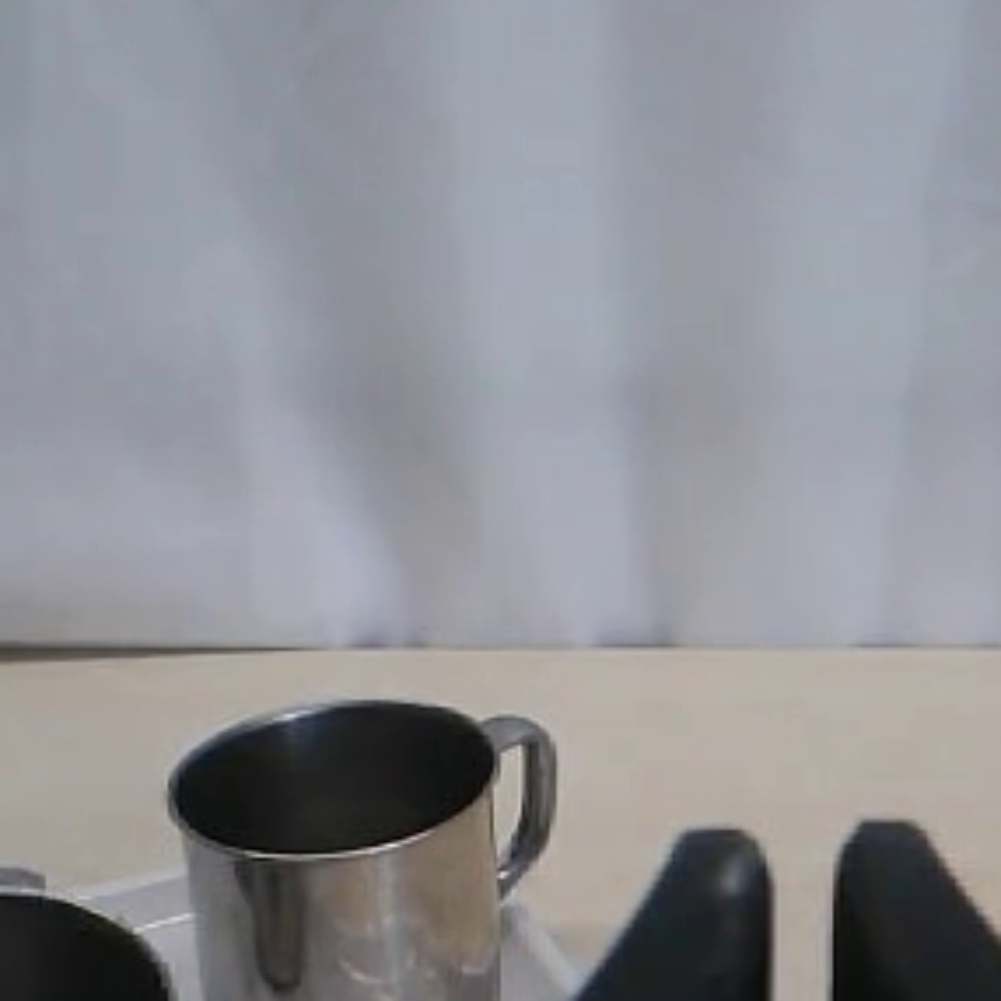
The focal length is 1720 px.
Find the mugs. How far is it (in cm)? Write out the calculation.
Location: (348, 908)
Opposite edges: (190, 908), (505, 908)
Size in the image = 505 − 190 = 315 px
Real size ≈ 8.2 cm
Depth = focal length × real size / size in the image = 1720 × 8.2 / 315 = 44.8 cm
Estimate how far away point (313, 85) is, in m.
0.623
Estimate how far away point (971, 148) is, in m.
0.655
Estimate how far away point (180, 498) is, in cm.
68.2
